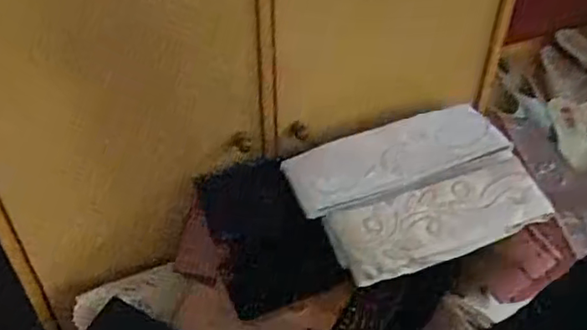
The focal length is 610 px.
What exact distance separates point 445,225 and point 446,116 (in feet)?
0.591

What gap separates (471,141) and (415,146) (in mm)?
82

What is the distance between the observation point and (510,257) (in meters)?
0.746

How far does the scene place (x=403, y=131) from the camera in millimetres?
796

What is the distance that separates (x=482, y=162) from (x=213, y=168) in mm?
364

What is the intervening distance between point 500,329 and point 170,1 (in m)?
0.543

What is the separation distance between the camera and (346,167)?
770mm

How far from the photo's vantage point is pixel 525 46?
118.8 centimetres

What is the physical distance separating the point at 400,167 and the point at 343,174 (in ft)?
0.247

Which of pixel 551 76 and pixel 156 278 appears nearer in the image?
pixel 156 278

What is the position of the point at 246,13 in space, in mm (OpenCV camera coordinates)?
(-48, -154, 625)

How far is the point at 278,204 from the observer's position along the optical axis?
74.6cm

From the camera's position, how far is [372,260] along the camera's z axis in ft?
2.310

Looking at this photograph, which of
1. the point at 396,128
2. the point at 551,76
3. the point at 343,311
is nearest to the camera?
the point at 343,311

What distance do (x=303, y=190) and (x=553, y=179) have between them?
37.9cm

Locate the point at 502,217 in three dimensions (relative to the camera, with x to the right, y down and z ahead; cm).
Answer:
(25.3, 6.3, 73.9)

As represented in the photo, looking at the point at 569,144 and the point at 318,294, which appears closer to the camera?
the point at 318,294

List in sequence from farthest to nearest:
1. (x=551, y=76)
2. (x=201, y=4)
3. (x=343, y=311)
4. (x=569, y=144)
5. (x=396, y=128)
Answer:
(x=551, y=76) > (x=569, y=144) > (x=396, y=128) > (x=343, y=311) > (x=201, y=4)

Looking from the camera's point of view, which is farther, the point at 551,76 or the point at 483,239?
the point at 551,76

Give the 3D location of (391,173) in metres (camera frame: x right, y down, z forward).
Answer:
(0.124, 0.011, 0.770)

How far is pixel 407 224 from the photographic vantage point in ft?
2.413

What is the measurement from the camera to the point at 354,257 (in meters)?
0.721

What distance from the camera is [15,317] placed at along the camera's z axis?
850mm
